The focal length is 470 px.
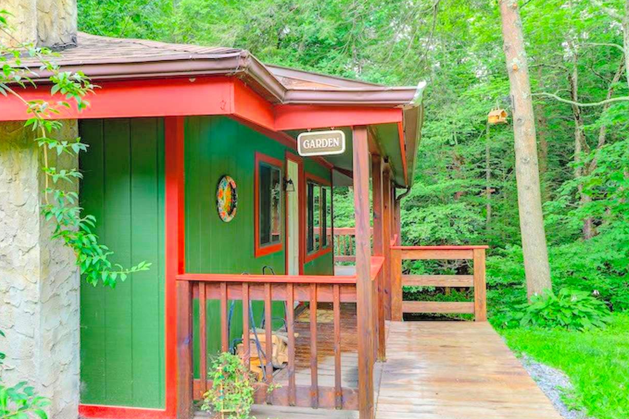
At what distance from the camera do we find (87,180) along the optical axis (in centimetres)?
323

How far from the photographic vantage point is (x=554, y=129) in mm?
12916

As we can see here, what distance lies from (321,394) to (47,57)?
2.66 metres

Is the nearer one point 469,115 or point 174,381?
point 174,381

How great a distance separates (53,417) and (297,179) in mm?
4528

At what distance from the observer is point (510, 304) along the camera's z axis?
10.4 m

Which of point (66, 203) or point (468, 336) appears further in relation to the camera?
point (468, 336)

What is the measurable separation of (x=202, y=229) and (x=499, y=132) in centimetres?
1078

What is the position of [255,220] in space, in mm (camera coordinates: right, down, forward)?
(-617, 119, 4979)

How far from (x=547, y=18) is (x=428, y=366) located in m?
7.19

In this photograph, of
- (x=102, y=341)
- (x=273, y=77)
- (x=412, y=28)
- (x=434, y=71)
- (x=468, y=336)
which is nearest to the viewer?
(x=273, y=77)

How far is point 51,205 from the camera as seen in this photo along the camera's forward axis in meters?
2.74

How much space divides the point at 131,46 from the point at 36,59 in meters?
0.71

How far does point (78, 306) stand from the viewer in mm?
3188

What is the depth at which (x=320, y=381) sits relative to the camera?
12.2 feet

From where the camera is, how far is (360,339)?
2.90 m

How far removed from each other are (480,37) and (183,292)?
9936 mm

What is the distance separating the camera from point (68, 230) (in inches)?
113

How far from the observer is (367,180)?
2.97 meters

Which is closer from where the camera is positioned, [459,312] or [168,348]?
[168,348]

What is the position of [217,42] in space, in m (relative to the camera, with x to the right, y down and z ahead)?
(-2.08, -3.59, 10.16)

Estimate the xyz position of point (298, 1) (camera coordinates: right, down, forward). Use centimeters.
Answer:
(-34, -426, 972)

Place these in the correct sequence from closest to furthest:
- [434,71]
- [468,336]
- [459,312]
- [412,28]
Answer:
[468,336]
[459,312]
[412,28]
[434,71]
